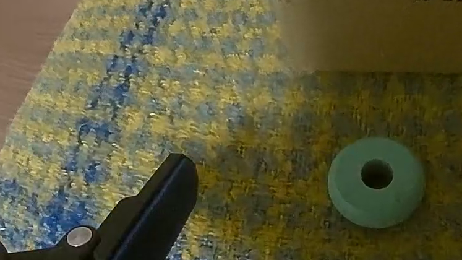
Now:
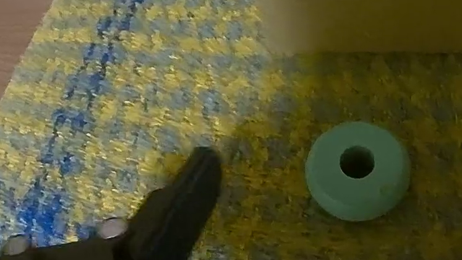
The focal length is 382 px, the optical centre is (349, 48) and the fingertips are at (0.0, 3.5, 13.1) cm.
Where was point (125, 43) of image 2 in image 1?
[148, 56]
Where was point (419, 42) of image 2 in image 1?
[433, 63]
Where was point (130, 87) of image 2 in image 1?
[155, 100]
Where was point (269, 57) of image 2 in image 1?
[291, 74]
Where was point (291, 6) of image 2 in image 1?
[314, 28]
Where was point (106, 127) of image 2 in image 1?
[132, 138]
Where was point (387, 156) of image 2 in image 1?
[404, 168]
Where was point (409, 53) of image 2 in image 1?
[422, 74]
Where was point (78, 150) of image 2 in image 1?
[104, 159]
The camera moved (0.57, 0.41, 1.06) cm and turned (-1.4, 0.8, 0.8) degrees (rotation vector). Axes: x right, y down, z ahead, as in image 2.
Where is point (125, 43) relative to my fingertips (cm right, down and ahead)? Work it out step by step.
Same point in image 1: (148, 56)
Lens distortion: too large to triangulate
Depth by eye ≈ 17.9 cm
Right of the camera ≈ -12.0 cm
Down from the camera ≈ -0.3 cm
From the fingertips = (right, down, depth) − fingertips = (-12.0, -0.3, 17.9) − (0.0, 3.5, 13.1) = (-12.0, -3.8, 4.8) cm
If I closed now, would that point be between the fingertips? no
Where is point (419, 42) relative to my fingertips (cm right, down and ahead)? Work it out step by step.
Same point in image 1: (433, 63)
Lens distortion: small
Without the rotation = (433, 63) rotated by (1.4, -0.8, -0.8) degrees = (428, 52)
Disparity in y = 52 − 42 = 10 px
Pixels from centre = 52 − 48 = 4 px
Depth = (focal length × move down − pixels from centre × move ahead) ÷ disparity = (382 × 0.41 − 4 × 1.06) ÷ 10 = (156.62 − 4.24) ÷ 10 = 152.38 ÷ 10 = 15.2 cm
Right of the camera = (x − centre x) × depth ÷ focal length = (419 − 349) × 15.2 ÷ 382 = 2.8 cm
Down from the camera = (y − centre y) × depth ÷ focal length = (42 − 48) × 15.2 ÷ 382 = -0.2 cm
From the fingertips = (right, down, depth) − fingertips = (2.8, -0.2, 15.2) − (0.0, 3.5, 13.1) = (2.8, -3.7, 2.1) cm
If I closed now, would that point be between the fingertips? no
